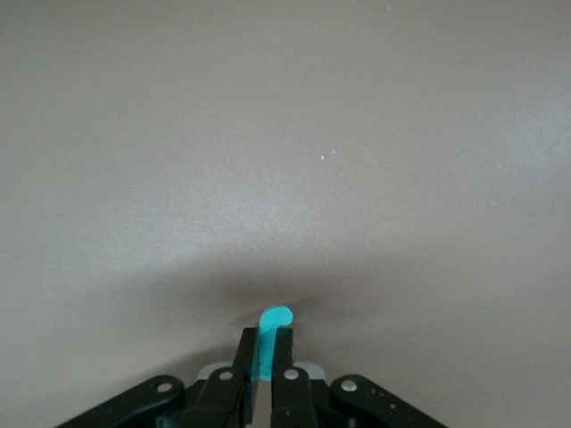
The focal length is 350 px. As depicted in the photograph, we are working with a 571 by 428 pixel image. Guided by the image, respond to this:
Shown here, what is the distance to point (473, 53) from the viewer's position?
0.647 ft

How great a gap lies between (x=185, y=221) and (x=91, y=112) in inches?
2.87

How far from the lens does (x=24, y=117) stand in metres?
0.170

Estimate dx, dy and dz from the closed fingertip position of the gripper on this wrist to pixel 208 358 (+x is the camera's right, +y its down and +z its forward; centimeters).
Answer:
(-2.9, 0.6, 0.4)

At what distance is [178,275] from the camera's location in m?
0.170

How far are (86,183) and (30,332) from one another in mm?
75

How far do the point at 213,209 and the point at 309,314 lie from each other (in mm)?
71

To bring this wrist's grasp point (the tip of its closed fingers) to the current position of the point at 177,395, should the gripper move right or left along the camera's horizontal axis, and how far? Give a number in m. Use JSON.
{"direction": "left", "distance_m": 0.024}

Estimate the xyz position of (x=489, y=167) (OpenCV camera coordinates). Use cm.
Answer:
(11.2, -2.8, 19.2)

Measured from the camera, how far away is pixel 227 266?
0.567ft

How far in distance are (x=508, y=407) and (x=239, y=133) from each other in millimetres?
201

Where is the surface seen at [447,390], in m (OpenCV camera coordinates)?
(0.083, 0.090, 0.178)

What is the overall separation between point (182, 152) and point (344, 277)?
105mm

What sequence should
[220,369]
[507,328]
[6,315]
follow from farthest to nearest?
1. [507,328]
2. [6,315]
3. [220,369]

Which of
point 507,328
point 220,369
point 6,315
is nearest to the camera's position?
point 220,369

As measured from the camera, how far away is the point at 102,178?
171 mm

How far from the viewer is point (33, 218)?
166 mm

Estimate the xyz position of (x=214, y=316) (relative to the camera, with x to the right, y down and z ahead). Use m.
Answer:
(-0.036, 0.048, 0.170)

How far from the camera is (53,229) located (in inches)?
6.54

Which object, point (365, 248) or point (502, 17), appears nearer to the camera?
point (365, 248)

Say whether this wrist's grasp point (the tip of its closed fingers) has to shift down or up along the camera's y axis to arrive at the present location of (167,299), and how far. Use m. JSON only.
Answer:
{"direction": "up", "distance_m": 0.022}

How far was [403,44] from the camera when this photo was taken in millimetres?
193

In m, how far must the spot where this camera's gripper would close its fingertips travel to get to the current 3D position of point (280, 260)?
0.042

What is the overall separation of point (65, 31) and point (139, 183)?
8.8 centimetres

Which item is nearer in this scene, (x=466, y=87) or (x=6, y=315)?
(x=6, y=315)

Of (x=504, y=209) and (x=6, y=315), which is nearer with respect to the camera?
(x=6, y=315)

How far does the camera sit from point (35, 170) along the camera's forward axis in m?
0.168
